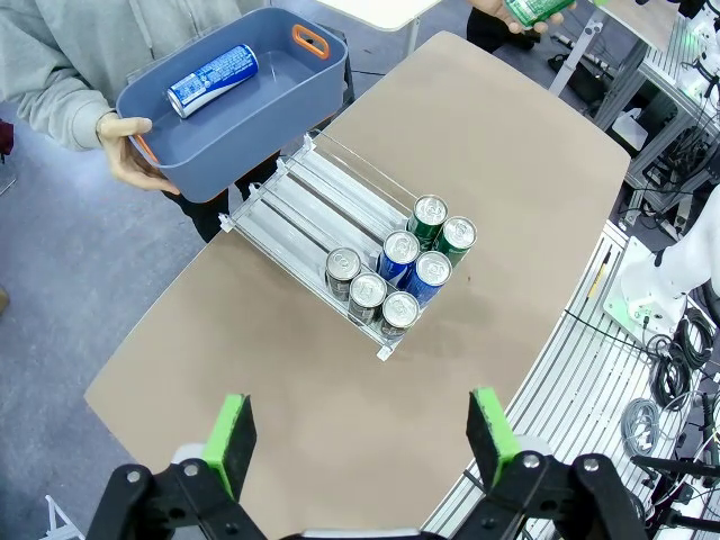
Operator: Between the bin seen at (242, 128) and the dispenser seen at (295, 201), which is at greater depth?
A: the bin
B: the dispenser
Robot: B
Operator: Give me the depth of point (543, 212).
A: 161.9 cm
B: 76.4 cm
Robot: B
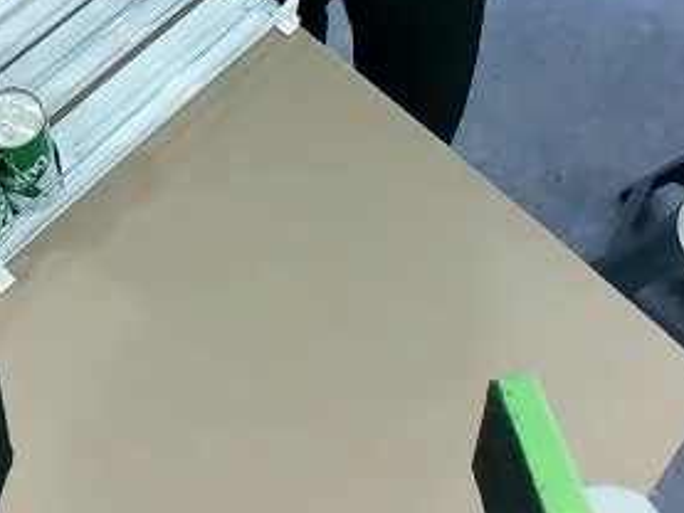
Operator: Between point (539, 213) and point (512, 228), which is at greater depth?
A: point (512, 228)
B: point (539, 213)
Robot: B
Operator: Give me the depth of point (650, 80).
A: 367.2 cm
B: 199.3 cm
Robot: B
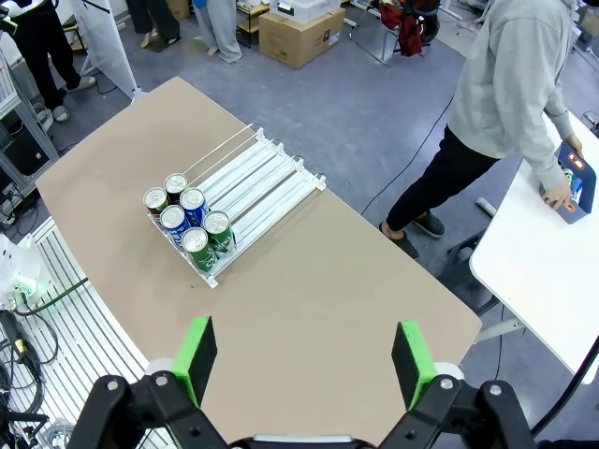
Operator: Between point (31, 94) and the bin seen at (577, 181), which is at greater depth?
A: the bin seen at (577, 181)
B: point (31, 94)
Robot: B
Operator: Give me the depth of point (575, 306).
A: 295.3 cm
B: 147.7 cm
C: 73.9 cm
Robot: C
